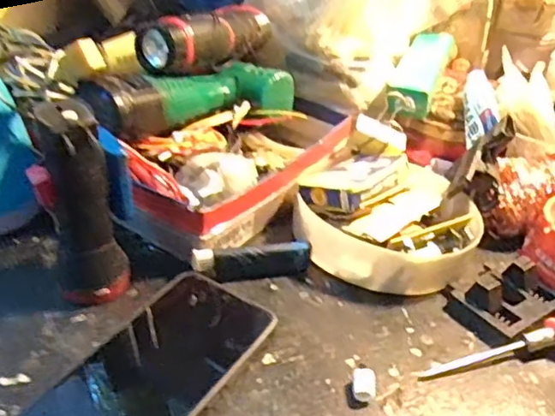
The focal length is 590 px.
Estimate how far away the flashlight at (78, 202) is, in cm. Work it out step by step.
Endpoints: (66, 99), (101, 303)
Physical size ≈ 12.5 cm
Size in pixels = sqrt((101 - 66)^2 + (303 - 99)^2) = 207 px
Distance = focal length * physical size / size in pixels = 590 * 12.5 / 207 = 35.6 cm
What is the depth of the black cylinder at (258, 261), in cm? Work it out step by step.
Endpoints: (191, 266), (310, 256)
Physical size ≈ 8.1 cm
Size in pixels = sqrt((310 - 191)^2 + (266 - 256)^2) = 119 px
Distance = focal length * physical size / size in pixels = 590 * 8.1 / 119 = 40.2 cm
